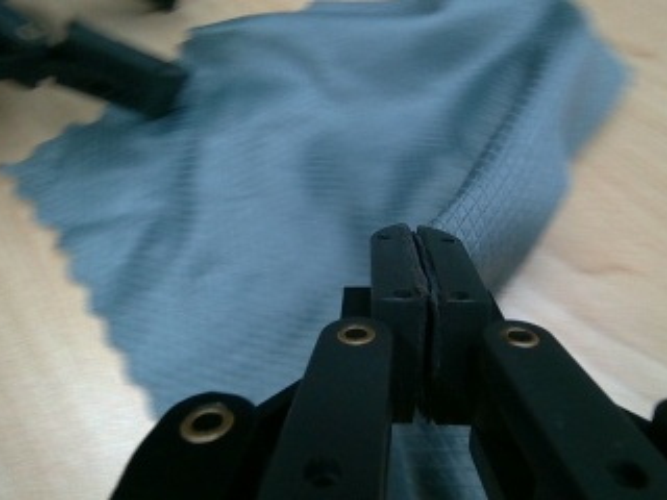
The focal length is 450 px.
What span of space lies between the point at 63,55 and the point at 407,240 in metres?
0.128

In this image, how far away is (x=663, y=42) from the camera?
0.186m

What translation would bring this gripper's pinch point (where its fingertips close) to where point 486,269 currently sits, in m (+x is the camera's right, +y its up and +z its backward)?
(0.025, 0.001, -0.016)

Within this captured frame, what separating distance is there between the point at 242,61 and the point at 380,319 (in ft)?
0.482

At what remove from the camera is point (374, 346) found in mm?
69

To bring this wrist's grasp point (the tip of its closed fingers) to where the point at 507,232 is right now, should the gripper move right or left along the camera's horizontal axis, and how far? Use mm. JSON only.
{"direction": "right", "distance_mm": 31}

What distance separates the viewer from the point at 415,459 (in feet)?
0.308

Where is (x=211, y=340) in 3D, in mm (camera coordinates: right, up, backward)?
(-34, -26, -133)

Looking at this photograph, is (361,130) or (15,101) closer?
(361,130)

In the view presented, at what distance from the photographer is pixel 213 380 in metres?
0.120

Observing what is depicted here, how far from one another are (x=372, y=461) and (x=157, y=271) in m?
0.120

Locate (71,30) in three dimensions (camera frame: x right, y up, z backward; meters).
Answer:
(-0.082, 0.070, -0.151)

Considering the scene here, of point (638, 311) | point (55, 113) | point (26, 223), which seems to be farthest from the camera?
point (55, 113)

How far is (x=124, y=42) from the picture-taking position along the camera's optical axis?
0.161 m

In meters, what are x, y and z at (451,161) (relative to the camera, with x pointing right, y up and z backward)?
(0.042, 0.032, -0.159)

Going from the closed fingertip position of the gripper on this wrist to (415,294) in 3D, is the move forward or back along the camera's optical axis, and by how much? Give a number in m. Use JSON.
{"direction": "back", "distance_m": 0.031}

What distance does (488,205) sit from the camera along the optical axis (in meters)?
0.124

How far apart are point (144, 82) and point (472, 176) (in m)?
0.120

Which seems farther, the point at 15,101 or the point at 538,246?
the point at 15,101

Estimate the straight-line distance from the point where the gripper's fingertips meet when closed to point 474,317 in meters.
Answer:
0.036

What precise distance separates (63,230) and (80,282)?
22 mm

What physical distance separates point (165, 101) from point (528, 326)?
156 millimetres

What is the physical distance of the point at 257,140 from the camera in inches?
6.75

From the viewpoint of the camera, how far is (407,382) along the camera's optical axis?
0.256ft

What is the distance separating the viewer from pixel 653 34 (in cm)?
18.9

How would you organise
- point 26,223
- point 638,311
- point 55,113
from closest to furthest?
point 638,311 < point 26,223 < point 55,113
